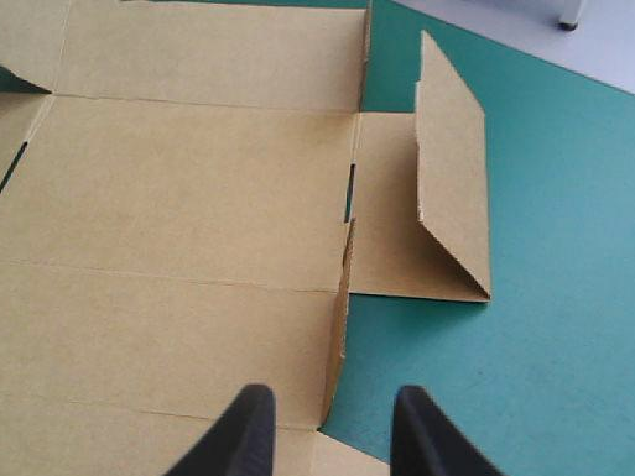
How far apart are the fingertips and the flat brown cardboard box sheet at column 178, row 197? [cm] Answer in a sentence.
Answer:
The separation between the fingertips and the flat brown cardboard box sheet at column 178, row 197 measures 38.1 cm.
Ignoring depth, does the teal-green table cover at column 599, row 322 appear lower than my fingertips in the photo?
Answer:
No.
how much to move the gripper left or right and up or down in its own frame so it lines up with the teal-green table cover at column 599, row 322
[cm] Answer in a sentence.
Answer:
It's 17.8 cm right and 10.3 cm down in the gripper's frame.
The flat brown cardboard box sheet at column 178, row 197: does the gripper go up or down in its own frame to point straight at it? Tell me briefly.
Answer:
The gripper should go down.
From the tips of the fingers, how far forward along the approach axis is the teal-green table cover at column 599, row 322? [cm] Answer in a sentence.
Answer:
The remaining forward travel before the fingers are even with the teal-green table cover at column 599, row 322 is 26.4 cm.
